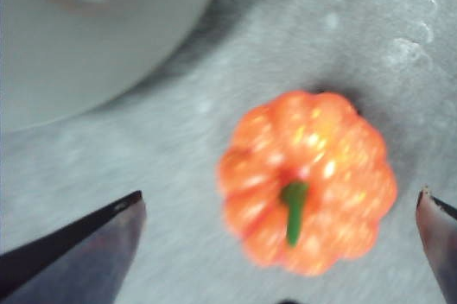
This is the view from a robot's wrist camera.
I need the width of the pumpkin. (in centimetres) Format: JSON
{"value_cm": 8}

